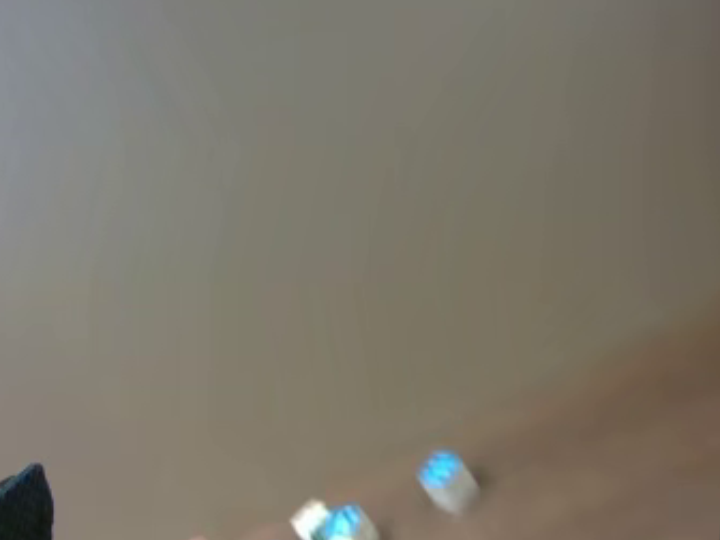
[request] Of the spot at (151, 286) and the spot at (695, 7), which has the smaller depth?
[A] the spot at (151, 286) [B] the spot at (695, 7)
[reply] [B]
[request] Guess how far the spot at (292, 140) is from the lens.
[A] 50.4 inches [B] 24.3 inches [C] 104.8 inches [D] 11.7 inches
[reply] [B]
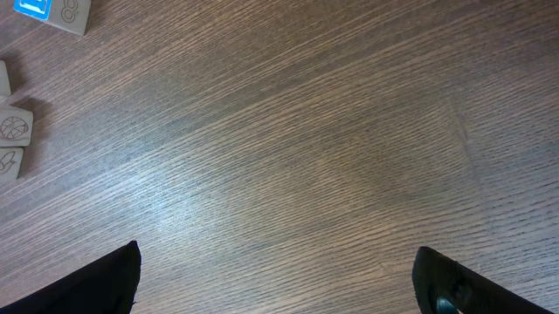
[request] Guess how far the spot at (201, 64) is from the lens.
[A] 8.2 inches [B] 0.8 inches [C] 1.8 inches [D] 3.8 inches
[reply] [A]
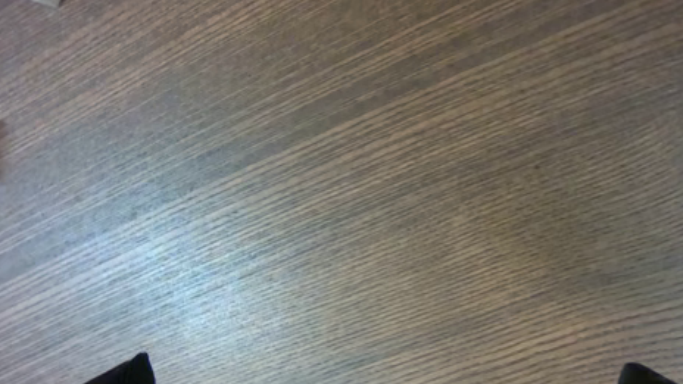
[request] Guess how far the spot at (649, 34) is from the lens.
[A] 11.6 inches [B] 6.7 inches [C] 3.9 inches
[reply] [B]
